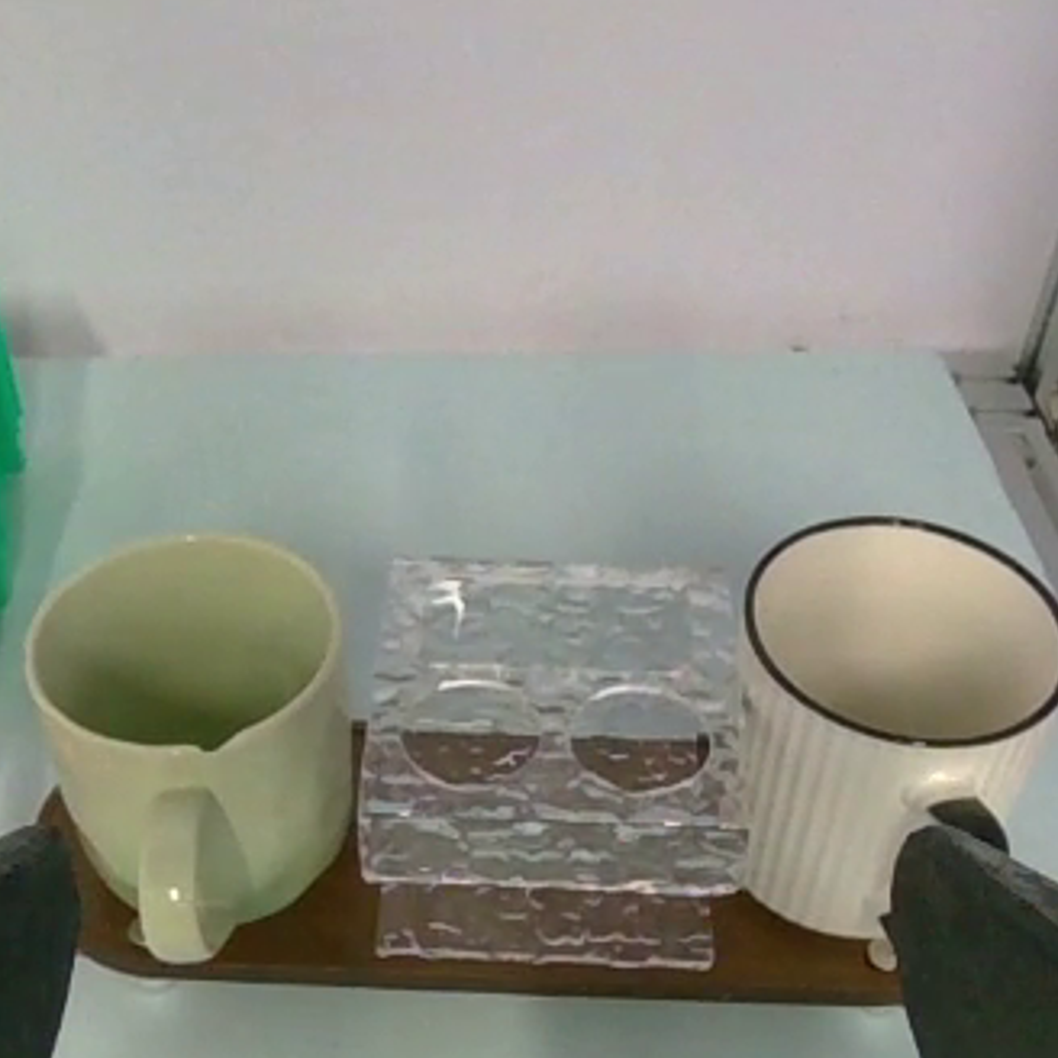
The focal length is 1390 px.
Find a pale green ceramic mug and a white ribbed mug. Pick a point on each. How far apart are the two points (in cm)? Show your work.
Pale green ceramic mug: pixel (182, 643), depth ≈ 42.5 cm
White ribbed mug: pixel (911, 649), depth ≈ 41.9 cm
Difference in the image plane ≈ 22.1 cm
Depth difference = 42.5 - 41.9 = 0.6 cm
Total distance = sqrt(difference in the image plane^2 + depth difference^2) = sqrt(22.1^2 + 0.6^2) = 22.1 cm
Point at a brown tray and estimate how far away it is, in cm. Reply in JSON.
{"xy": [304, 946], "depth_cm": 41.4}
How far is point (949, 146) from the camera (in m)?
0.649
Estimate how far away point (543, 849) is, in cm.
36.0
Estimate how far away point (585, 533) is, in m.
0.589
